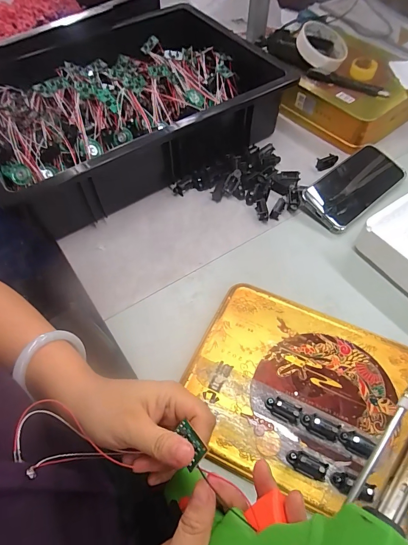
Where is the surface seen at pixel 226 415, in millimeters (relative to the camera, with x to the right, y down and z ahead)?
(23, 142, 302)

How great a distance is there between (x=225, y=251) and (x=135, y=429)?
11.34 inches

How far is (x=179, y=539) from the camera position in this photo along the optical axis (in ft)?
0.528

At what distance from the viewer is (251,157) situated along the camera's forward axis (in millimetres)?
535

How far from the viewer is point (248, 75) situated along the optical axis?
572mm

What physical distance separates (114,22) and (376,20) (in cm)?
58.8

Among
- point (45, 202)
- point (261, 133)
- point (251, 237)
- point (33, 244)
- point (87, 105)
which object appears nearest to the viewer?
point (45, 202)

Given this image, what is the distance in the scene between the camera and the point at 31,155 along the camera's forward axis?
0.486m

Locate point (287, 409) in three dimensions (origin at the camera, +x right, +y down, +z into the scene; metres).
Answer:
(0.083, 0.137, 0.305)

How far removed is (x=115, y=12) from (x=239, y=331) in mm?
597

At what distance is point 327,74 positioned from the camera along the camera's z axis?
22.57 inches

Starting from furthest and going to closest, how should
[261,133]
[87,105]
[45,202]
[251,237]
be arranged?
[261,133] → [87,105] → [251,237] → [45,202]

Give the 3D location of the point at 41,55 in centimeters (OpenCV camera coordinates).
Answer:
(-25.7, -33.6, 56.9)

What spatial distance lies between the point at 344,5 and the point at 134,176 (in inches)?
31.11

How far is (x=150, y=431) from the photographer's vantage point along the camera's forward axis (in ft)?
0.633

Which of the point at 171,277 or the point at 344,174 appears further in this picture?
the point at 344,174

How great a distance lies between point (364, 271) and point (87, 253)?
14.27 inches

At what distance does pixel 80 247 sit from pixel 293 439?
0.355m

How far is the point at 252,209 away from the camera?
0.486 metres

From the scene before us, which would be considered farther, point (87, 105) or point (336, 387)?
point (87, 105)

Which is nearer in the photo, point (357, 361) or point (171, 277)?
point (357, 361)

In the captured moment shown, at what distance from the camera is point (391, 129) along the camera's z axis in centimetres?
57.7

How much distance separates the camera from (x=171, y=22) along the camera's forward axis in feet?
2.082
